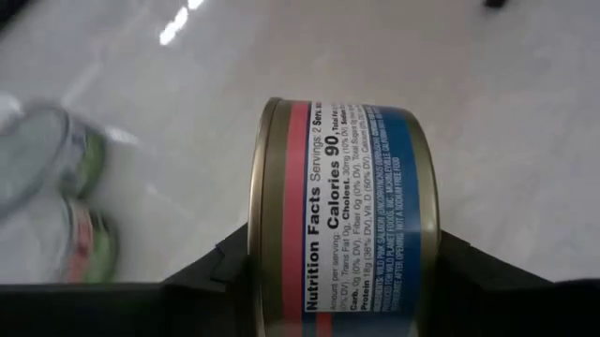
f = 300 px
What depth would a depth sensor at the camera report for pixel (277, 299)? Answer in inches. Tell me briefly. About 2.8 inches from the camera.
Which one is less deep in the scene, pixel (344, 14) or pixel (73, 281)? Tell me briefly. The nearer one is pixel (73, 281).
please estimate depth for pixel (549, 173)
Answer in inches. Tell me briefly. The camera is 5.5 inches from pixel (549, 173).
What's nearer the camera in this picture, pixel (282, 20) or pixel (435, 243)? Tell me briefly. The closer one is pixel (435, 243).
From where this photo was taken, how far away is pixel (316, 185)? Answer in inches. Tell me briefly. The depth is 2.9 inches.
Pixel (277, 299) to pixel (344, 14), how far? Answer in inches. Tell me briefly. Somewhere around 8.4 inches.
